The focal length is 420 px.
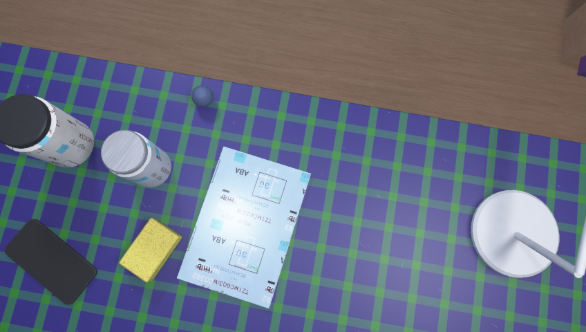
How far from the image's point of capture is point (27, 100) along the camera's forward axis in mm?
632

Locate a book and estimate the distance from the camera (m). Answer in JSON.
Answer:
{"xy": [244, 227], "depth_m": 0.741}

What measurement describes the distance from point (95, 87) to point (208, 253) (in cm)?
38.0

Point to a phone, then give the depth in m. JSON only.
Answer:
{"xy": [51, 261], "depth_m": 0.729}

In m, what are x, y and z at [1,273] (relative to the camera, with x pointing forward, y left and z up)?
(0.733, 0.504, -0.186)

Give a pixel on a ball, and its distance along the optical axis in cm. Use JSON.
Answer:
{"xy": [202, 96], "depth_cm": 75.6}

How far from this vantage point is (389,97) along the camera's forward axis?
1431mm

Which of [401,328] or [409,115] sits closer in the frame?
[401,328]

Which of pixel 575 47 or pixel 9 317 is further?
pixel 575 47

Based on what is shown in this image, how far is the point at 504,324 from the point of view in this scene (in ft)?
2.373

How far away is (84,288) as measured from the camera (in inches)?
28.55

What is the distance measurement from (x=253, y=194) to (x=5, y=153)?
0.460m

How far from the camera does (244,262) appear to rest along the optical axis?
0.730 metres

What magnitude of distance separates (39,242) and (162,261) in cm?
22.4

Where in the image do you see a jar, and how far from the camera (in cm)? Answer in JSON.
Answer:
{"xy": [44, 131], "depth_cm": 62.8}

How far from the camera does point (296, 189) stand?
2.475 feet

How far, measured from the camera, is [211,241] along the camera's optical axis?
736mm

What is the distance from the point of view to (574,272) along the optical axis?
559mm

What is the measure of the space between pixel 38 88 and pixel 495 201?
0.860m

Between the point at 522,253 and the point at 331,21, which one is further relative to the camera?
the point at 331,21

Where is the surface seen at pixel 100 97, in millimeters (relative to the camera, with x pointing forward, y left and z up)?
(794, 360, 127)
